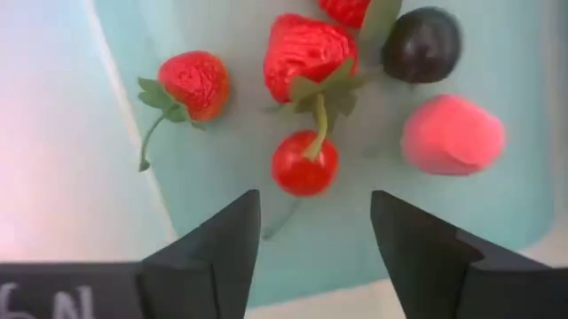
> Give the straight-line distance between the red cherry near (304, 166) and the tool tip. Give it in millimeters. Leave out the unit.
17
